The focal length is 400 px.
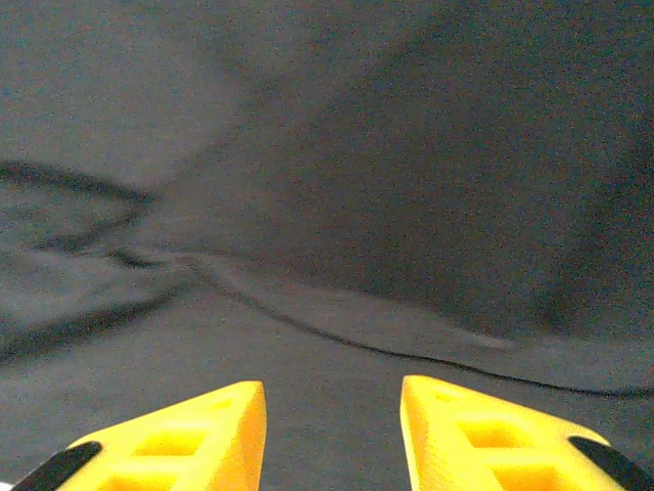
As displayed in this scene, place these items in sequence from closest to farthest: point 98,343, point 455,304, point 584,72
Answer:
point 584,72, point 455,304, point 98,343

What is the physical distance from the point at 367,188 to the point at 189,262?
0.069m

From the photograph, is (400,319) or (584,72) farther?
(400,319)

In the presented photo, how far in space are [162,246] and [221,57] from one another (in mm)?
68

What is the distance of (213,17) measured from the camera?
0.121 metres

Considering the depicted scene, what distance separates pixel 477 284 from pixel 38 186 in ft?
0.532

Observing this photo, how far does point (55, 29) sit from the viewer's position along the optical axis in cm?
13.3

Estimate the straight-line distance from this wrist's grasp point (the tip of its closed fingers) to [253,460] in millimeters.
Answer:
22

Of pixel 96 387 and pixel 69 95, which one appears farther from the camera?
pixel 96 387

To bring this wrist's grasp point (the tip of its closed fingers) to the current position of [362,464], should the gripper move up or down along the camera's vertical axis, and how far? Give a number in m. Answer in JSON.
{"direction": "down", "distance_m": 0.047}

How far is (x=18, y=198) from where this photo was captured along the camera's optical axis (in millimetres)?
154

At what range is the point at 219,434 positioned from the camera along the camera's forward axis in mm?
66

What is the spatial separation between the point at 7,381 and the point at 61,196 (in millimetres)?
96

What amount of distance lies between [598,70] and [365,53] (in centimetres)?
6.1

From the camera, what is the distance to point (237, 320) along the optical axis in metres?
0.145

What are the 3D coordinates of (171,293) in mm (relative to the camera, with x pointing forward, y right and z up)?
(147, -58, -17)

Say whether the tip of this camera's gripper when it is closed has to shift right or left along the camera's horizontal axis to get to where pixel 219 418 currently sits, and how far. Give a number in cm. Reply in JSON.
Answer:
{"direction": "left", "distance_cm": 2.1}

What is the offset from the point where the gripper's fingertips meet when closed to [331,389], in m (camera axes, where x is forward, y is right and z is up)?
(0.050, 0.000, -0.016)

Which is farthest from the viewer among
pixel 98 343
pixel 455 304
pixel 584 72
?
pixel 98 343

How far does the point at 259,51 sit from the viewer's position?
0.394 ft

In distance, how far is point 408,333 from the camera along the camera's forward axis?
0.431 ft

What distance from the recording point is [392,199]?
122 mm

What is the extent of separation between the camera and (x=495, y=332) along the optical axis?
0.125 m

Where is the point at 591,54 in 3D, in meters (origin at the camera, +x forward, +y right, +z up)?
(0.102, 0.068, 0.049)

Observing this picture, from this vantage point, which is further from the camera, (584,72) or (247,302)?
(247,302)

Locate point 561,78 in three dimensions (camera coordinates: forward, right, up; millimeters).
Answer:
(105, 62, 44)

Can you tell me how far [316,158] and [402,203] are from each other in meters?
0.030
